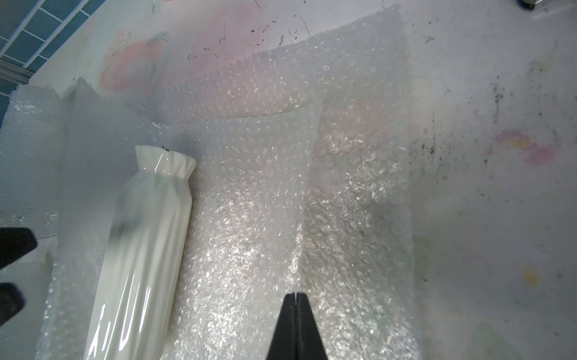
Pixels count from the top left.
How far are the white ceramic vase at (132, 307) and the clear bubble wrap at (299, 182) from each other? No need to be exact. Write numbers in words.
Seventeen centimetres
